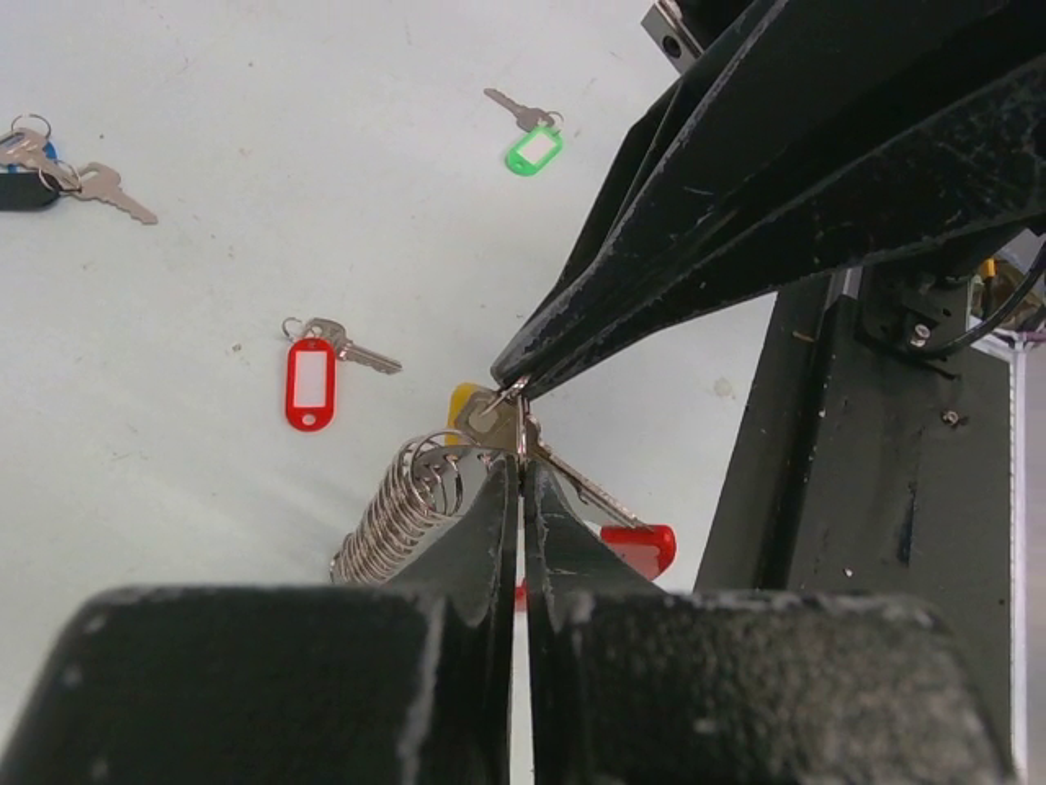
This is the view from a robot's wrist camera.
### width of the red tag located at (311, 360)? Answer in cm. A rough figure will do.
2 cm

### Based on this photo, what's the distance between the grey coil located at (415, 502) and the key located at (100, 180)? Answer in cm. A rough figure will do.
29 cm

